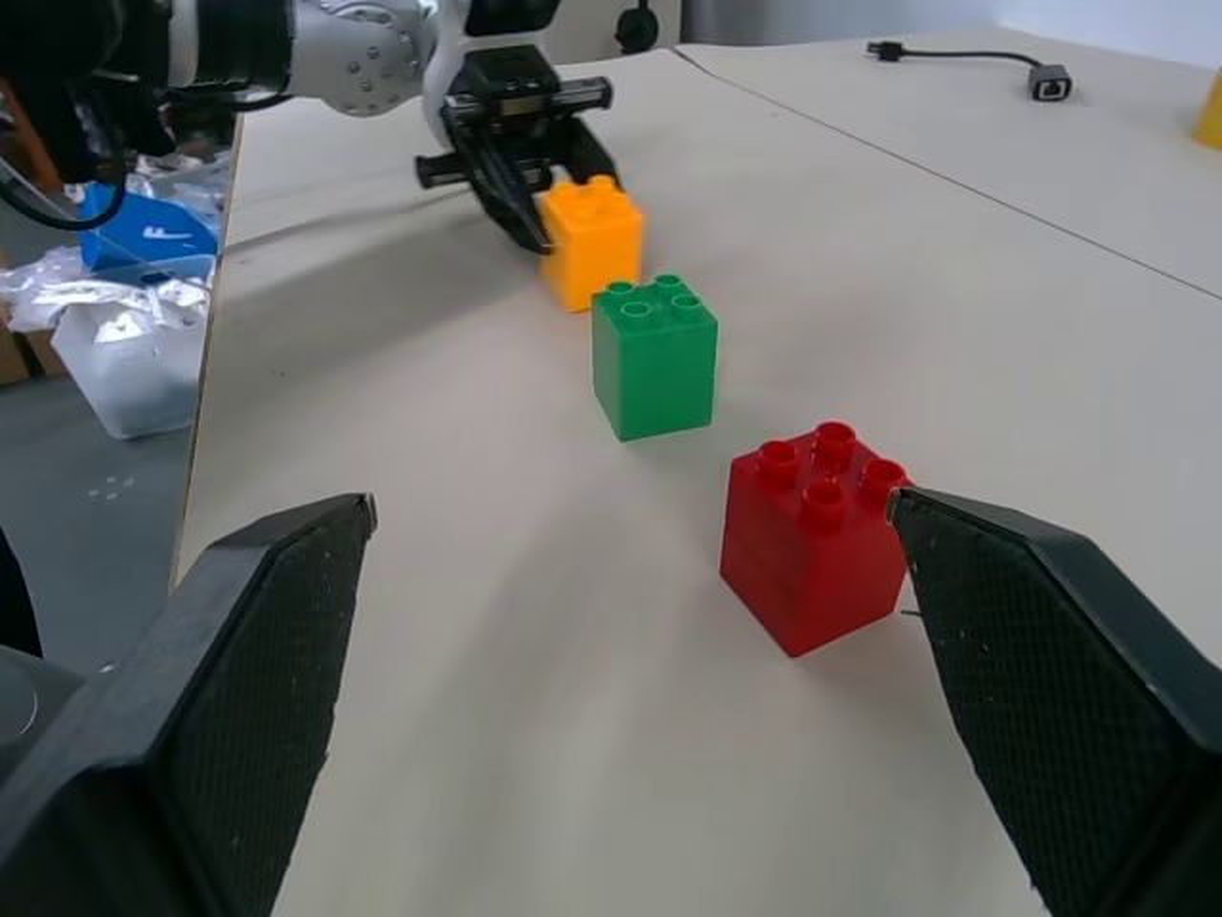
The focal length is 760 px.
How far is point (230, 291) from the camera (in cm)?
33.9
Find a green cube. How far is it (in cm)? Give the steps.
Pixel: (655, 333)
Opposite edges: (654, 281), (654, 434)
Size in the image = 434 - 281 = 153 px
True size: about 4.9 cm
Distance from the camera = focal length * true size / size in the image = 760 * 4.9 / 153 = 24.3 cm
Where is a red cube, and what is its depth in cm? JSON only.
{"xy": [812, 554], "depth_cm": 15.5}
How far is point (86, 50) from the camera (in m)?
0.283
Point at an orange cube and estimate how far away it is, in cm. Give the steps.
Pixel: (596, 224)
Opposite edges: (553, 244), (641, 241)
Size in the image = sqrt((641 - 553)^2 + (244 - 241)^2) = 88 px
True size: about 3.5 cm
Distance from the camera = focal length * true size / size in the image = 760 * 3.5 / 88 = 30.2 cm
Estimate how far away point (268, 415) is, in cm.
26.3
